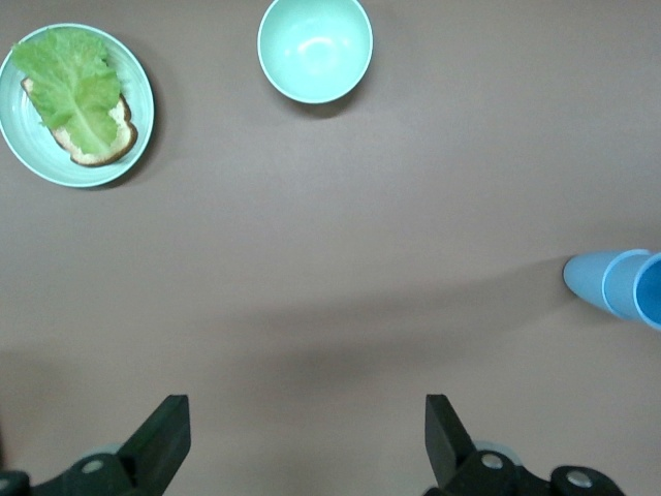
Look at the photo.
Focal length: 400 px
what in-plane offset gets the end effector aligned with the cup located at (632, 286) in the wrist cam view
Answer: Translate 30.9 cm right and 0.7 cm up.
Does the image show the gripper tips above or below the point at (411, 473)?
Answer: The gripper tips appear above the point at (411, 473) in the image.
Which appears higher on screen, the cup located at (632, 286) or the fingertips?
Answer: The cup located at (632, 286) is higher in the picture.
